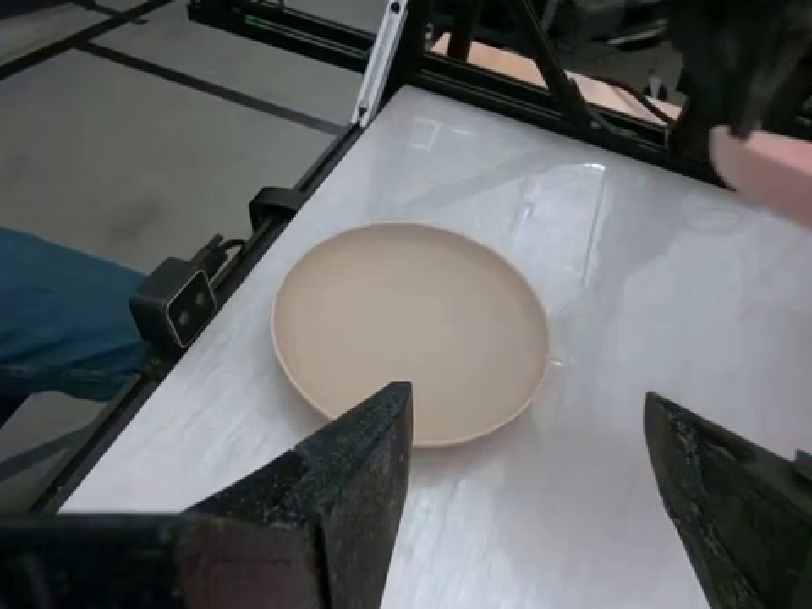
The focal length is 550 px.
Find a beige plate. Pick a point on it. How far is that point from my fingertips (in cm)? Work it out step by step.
Where the fingertips would meet: at (522, 401), depth ≈ 10.9 cm
Beige plate: at (411, 330), depth ≈ 40.5 cm
Forward = object depth − fingertip depth = 40.5 − 10.9 = 29.6 cm
Right of the fingertips ≈ -5.2 cm
Down from the fingertips ≈ -0.2 cm
Total distance = √(forward² + right² + down²) = √(29.6² + (-5.2)² + (-0.2)²) = 30.1 cm
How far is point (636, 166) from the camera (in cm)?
64.0
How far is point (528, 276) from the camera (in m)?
0.48
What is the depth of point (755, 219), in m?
0.61
